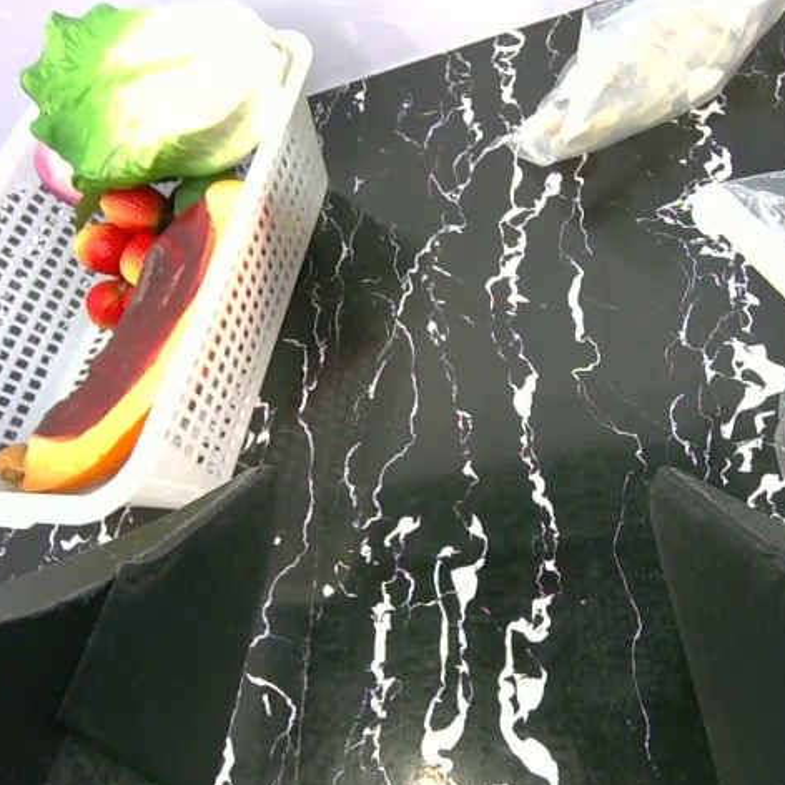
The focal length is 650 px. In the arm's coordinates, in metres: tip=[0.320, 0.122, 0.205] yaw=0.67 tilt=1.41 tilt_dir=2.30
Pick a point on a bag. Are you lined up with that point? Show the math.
Bag: pixel (657, 54)
Spot straight below the gripper: (603, 636)
Offset right in the picture ≈ 0.079 m
Offset up in the picture ≈ 0.322 m
Picture right, in the arm's axes = (cos(yaw), sin(yaw)) = (cos(0.67), sin(0.67)) = (0.784, 0.621)
Picture up, in the arm's axes = (-sin(yaw), cos(yaw)) = (-0.621, 0.784)
Move = offset right × picture right + offset up × picture up = 0.079 × (0.784, 0.621) + 0.322 × (-0.621, 0.784) = (-0.138, 0.302) m
Target = tip + move = (0.320, 0.122) + (-0.138, 0.302) = (0.182, 0.424) m
Distance to move = √((-0.138)² + 0.302²) = 0.332 m
Lined up (within 0.02 m)? 0.332 ≥ 0.02, so no
